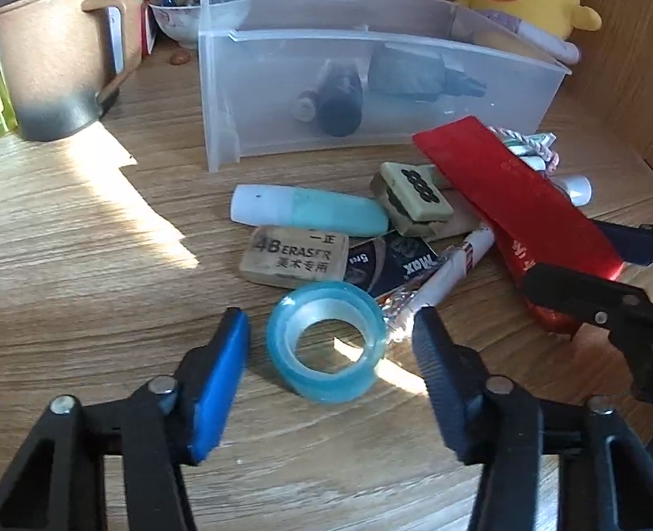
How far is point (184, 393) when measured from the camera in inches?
2.98

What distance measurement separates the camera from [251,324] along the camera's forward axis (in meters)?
0.134

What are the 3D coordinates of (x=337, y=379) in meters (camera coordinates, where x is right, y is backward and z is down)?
(0.003, -0.105, 0.035)

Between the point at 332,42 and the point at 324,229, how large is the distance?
88 millimetres

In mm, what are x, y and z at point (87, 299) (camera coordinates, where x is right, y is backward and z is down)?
(-101, -128, 17)

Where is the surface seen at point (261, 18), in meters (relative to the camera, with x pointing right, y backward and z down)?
(-0.057, -0.247, -0.206)

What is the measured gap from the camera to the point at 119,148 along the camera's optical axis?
0.188 meters

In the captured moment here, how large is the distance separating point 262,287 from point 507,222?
4.30 inches

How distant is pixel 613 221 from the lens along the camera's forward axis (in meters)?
0.208

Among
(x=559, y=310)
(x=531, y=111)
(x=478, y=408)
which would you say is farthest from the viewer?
(x=531, y=111)

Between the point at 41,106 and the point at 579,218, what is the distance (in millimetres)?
317

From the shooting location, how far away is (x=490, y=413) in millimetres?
71

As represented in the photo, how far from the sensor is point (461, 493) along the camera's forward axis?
10.1cm

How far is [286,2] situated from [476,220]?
0.236 m

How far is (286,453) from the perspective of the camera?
0.107 meters

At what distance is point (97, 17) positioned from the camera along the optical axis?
5.76 inches

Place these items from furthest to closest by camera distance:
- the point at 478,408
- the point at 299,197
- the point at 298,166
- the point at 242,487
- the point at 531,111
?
1. the point at 531,111
2. the point at 298,166
3. the point at 299,197
4. the point at 242,487
5. the point at 478,408

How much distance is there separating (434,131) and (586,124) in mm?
294

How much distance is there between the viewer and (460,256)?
14.7 centimetres

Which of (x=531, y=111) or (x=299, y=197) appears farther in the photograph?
(x=531, y=111)

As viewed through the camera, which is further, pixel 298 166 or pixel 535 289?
pixel 298 166

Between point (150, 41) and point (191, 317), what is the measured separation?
0.275 meters

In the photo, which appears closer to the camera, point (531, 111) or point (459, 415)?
point (459, 415)
